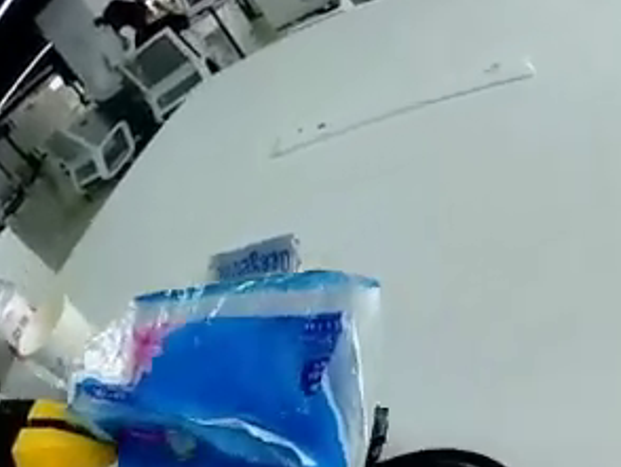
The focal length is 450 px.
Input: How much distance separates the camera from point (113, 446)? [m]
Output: 0.162m
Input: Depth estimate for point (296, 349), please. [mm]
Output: 127mm
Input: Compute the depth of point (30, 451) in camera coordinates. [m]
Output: 0.141m
